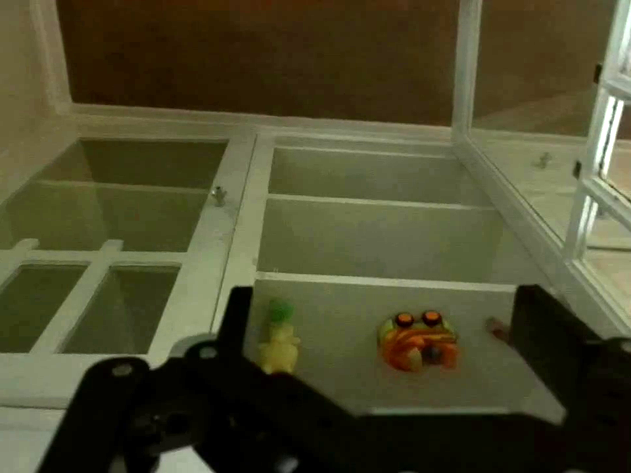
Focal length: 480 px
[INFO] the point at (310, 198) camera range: 100.7 centimeters
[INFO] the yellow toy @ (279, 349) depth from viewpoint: 73.3 centimeters
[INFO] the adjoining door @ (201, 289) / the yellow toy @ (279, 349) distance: 16.9 centimeters
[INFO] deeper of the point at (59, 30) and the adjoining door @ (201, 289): The point at (59, 30)
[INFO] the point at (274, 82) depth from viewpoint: 129.8 centimeters
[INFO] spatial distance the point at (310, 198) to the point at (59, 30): 77.0 centimeters
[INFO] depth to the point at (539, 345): 14.5 centimeters
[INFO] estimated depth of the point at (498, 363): 84.0 centimeters
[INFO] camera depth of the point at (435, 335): 75.9 centimeters
